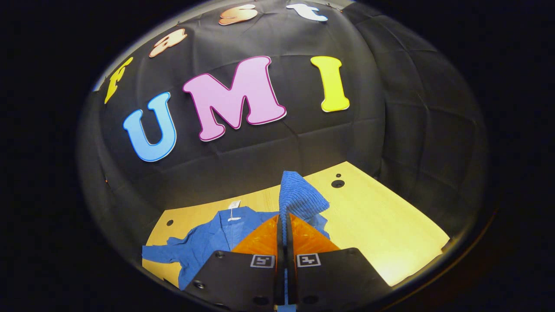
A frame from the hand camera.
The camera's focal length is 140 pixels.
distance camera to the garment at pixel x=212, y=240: 13.1 inches.
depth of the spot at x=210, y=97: 16.6 inches.
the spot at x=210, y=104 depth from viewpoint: 17.1 inches.
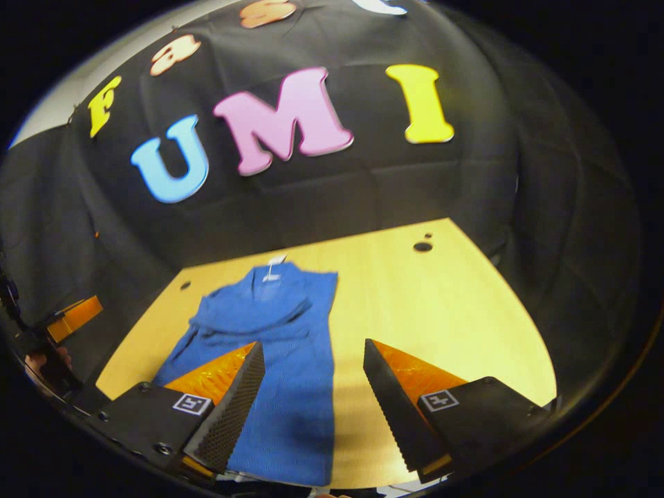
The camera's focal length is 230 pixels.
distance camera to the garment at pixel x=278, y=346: 14.3 inches.
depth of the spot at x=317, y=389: 10.8 inches.
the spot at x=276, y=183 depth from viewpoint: 24.8 inches.
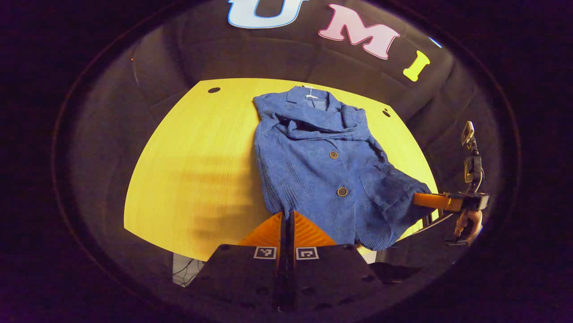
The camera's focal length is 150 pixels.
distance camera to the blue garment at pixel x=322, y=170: 12.3 inches.
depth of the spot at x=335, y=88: 24.9 inches.
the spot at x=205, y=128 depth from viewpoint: 14.3 inches.
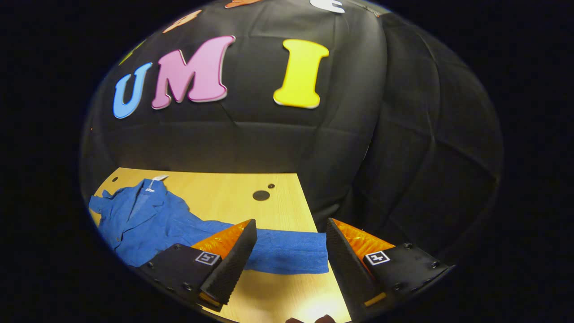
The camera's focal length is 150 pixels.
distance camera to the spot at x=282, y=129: 19.5 inches.
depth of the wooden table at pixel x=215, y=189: 16.9 inches.
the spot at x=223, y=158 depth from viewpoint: 20.3 inches.
